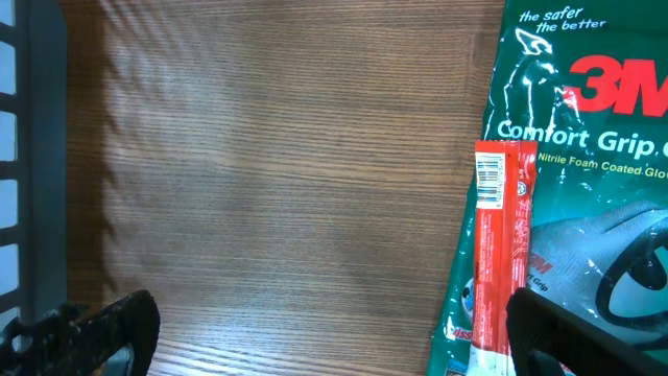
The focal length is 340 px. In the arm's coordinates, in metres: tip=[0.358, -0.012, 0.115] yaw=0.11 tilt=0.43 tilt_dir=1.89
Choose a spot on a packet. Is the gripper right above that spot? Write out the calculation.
Packet: at (578, 90)
Going straight down, the gripper lands at: (351, 234)
Offset right in the picture ≈ 0.123 m
Offset up in the picture ≈ 0.085 m
Picture right, in the arm's axes = (cos(yaw), sin(yaw)) = (cos(0.11), sin(0.11)) = (0.994, 0.110)
Picture up, in the arm's axes = (-sin(yaw), cos(yaw)) = (-0.110, 0.994)
Move = offset right · picture right + offset up · picture up = 0.123 · (0.994, 0.110) + 0.085 · (-0.110, 0.994) = (0.113, 0.098) m
Target = tip + move = (0.358, -0.012) + (0.113, 0.098) = (0.471, 0.086) m
Distance to move = √(0.113² + 0.098²) = 0.150 m
Lined up (within 0.02 m)? 0.150 ≥ 0.02, so no
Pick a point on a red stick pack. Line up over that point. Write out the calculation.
Red stick pack: at (504, 157)
Going straight down, the gripper lands at: (351, 234)
Offset right in the picture ≈ 0.087 m
Offset up in the picture ≈ 0.050 m
Picture right, in the arm's axes = (cos(yaw), sin(yaw)) = (cos(0.11), sin(0.11)) = (0.994, 0.110)
Picture up, in the arm's axes = (-sin(yaw), cos(yaw)) = (-0.110, 0.994)
Move = offset right · picture right + offset up · picture up = 0.087 · (0.994, 0.110) + 0.050 · (-0.110, 0.994) = (0.081, 0.059) m
Target = tip + move = (0.358, -0.012) + (0.081, 0.059) = (0.439, 0.047) m
Distance to move = √(0.081² + 0.059²) = 0.100 m
Lined up to begin with (within 0.02 m)? 0.100 ≥ 0.02, so no
